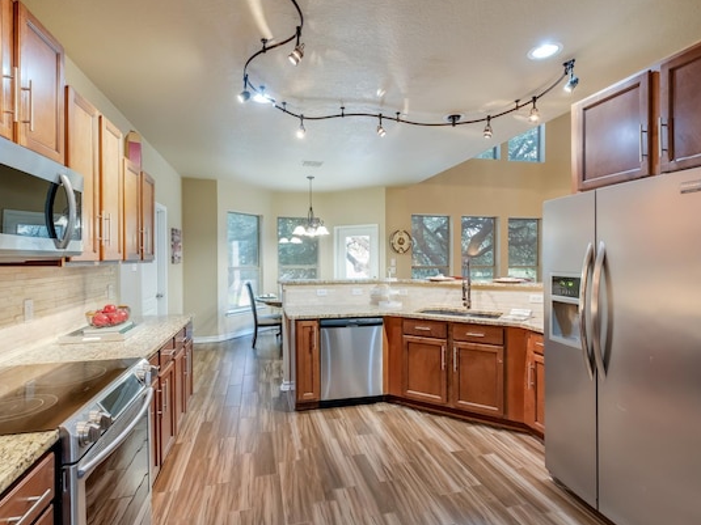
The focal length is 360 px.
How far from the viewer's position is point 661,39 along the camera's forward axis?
2.19 m

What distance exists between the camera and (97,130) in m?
2.09

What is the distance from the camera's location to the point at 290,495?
7.04ft

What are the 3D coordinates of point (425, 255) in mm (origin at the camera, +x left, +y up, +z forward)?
(-1413, 123, 6957)

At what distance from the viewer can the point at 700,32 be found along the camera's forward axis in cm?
212

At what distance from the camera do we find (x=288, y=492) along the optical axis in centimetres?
217

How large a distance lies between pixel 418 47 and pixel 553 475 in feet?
9.04

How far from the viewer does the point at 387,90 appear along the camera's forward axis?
281cm

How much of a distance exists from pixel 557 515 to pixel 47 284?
3.22 m

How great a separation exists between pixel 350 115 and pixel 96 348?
8.64ft

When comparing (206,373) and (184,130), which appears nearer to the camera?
(184,130)

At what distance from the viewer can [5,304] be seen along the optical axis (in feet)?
6.02

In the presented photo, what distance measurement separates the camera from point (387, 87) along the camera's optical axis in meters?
2.74

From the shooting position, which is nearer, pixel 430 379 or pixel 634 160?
pixel 634 160

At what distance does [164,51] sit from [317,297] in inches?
99.6

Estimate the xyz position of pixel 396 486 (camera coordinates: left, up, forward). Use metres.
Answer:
(-0.28, -1.37, 2.23)

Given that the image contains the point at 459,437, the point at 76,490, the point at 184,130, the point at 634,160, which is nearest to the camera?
the point at 76,490

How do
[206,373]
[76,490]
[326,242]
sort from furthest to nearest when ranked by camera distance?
[326,242] → [206,373] → [76,490]

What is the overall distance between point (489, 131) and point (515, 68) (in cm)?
93

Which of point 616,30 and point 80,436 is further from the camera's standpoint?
point 616,30

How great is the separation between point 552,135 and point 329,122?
5858 mm

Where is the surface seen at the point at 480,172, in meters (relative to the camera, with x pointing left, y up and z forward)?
(-2.47, 1.73, 7.01)

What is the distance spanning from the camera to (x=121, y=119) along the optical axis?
3.20 meters
